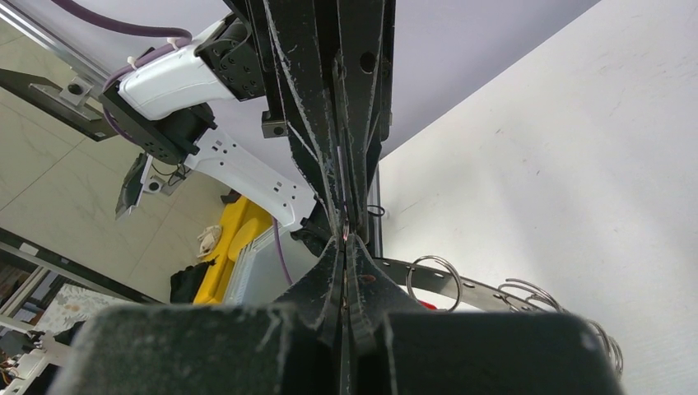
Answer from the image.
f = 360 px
Roughly how far is the surface at 95,224 from the surface at 408,34 in the actual scene, in m? No need to be exact. Leave out the unit. 2.6
Tell me which of the surface at 6,283 and the surface at 97,158 sits nearer to the lens. surface at 6,283
Tell me whether the surface at 95,224 is closer to the camera than the surface at 408,34. no
Between the surface at 6,283 and the surface at 602,227, what's the distance, in m? No need to be exact. Leave out the unit. 2.8
What is the depth value of the surface at 602,227, in m? No need to be exact. Leave out the unit. 0.4
